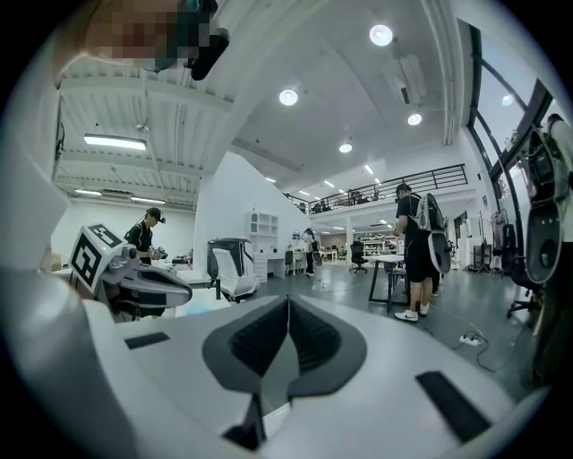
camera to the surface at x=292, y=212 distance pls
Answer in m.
5.30 m.

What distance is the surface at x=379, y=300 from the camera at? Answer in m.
1.89 m.

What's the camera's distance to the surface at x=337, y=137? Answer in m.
5.42 m.

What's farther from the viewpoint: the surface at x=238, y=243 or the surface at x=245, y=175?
The surface at x=245, y=175.

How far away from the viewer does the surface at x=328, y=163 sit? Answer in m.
7.34 m.

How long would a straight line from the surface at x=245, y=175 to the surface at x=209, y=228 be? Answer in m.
2.00 m.

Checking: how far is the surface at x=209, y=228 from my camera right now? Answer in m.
2.80 m.

